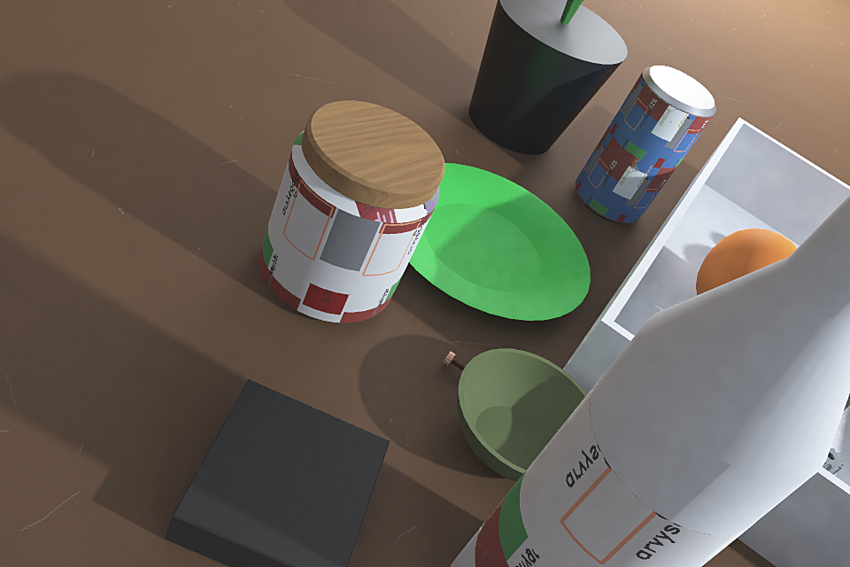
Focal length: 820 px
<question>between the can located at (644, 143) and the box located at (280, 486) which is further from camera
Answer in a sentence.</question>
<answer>Of the can located at (644, 143) and the box located at (280, 486), the camera is farther from the can.</answer>
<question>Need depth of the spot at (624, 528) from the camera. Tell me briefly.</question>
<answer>The spot at (624, 528) sits 296 mm from the camera.</answer>
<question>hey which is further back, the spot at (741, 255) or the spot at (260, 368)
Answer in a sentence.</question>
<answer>When the spot at (741, 255) and the spot at (260, 368) are compared by camera distance, the farther is the spot at (741, 255).</answer>
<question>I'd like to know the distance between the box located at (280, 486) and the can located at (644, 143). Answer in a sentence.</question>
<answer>distance from the box located at (280, 486) to the can located at (644, 143) is roughly 415 mm</answer>
